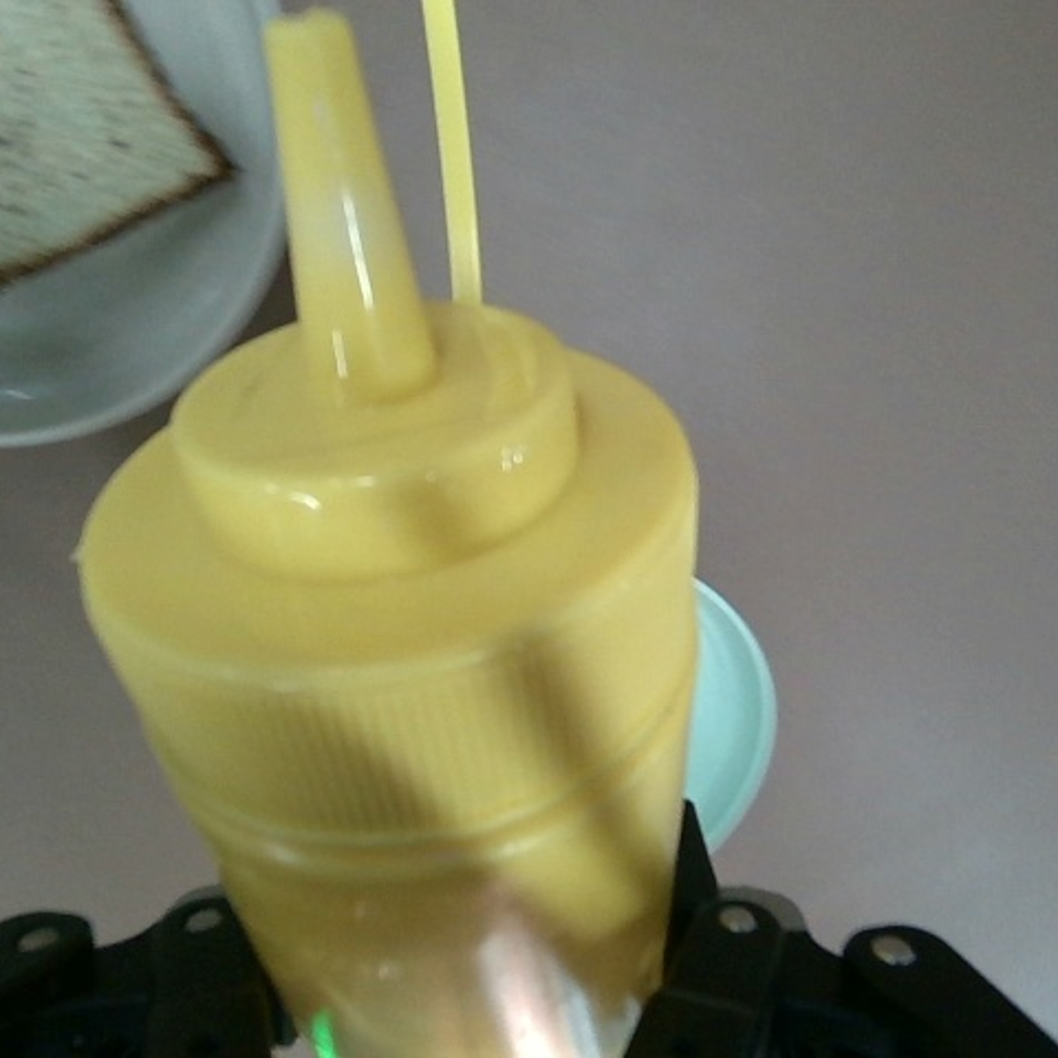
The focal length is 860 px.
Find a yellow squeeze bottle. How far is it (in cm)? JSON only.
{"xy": [386, 578], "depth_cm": 6.9}
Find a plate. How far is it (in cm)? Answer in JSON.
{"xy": [735, 695], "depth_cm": 37.7}
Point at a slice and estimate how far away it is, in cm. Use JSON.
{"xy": [25, 131], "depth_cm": 24.1}
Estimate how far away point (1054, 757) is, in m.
0.458
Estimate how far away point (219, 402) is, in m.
0.075
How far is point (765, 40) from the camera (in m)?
0.287
